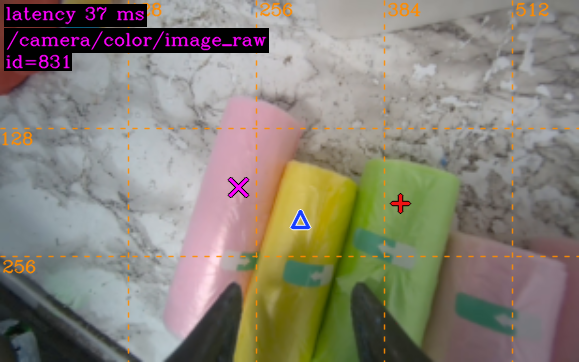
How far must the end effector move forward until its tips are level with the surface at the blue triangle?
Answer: Roughly 2.0 centimetres
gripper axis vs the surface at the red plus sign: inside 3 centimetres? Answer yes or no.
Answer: No
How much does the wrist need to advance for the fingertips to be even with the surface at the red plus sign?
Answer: Roughly 2.0 centimetres
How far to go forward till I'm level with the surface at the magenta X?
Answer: Roughly 3.9 centimetres
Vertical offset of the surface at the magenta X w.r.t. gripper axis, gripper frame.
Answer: Up 3.3 centimetres
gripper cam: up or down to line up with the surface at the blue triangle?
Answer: Up
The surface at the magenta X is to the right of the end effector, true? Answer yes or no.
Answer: No
